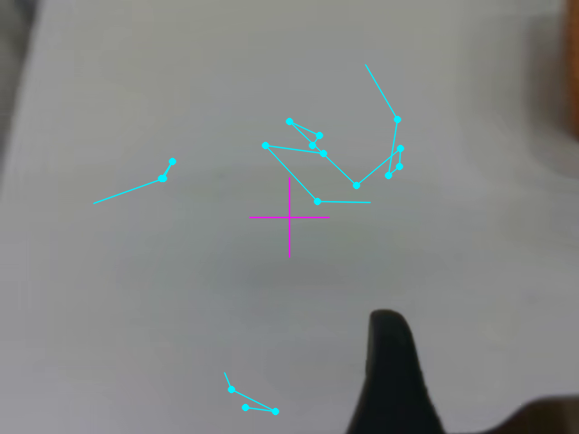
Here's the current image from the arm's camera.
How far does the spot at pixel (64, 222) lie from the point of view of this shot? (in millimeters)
485 millimetres
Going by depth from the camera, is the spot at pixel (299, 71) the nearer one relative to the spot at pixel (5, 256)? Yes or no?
no
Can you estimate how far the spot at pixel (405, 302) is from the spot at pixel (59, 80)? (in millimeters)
395 millimetres
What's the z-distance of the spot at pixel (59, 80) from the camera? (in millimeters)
551 millimetres
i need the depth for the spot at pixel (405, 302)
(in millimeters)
446 millimetres
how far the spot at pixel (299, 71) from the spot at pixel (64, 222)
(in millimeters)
262 millimetres
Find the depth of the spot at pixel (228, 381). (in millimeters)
423 millimetres
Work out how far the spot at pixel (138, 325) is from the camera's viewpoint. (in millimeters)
444 millimetres
